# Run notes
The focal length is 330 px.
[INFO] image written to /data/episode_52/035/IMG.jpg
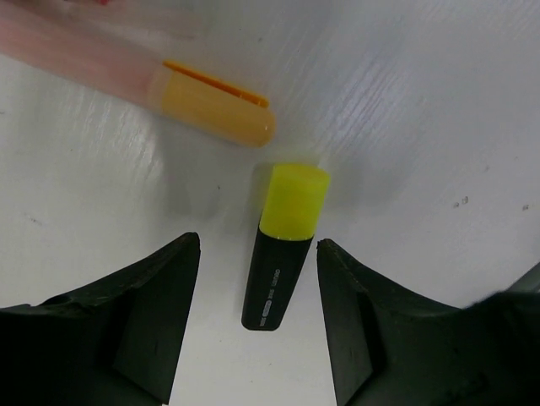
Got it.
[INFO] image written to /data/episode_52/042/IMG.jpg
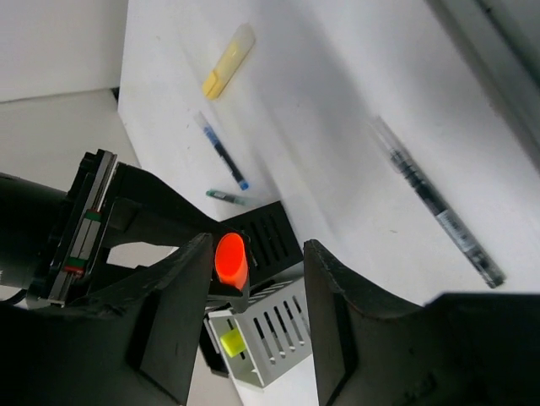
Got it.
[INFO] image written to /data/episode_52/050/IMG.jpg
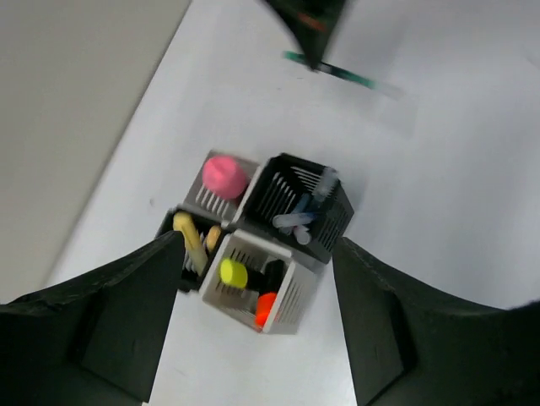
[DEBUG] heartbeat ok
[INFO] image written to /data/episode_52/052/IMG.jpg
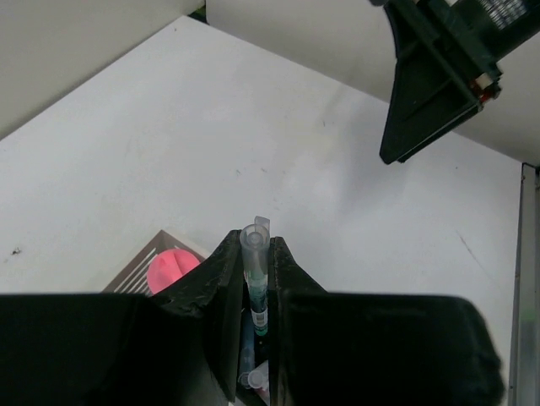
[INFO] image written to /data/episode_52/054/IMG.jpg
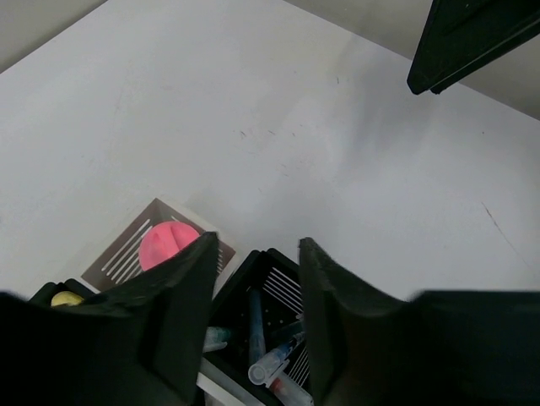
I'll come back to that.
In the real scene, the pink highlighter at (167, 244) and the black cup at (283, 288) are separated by 4.3 in, point to point.
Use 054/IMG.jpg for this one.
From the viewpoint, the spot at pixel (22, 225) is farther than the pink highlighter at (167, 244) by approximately 4.8 in.
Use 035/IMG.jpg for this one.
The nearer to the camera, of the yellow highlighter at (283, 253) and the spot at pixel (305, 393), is the yellow highlighter at (283, 253).
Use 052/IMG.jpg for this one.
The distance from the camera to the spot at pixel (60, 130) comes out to 18.3 in.
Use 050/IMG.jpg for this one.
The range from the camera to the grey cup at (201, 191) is 15.9 in.
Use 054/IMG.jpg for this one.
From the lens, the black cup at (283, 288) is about 10.7 in away.
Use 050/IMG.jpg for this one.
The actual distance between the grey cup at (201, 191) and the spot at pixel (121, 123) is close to 13.1 in.
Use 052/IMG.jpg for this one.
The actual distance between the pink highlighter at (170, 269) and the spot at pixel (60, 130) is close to 13.7 in.
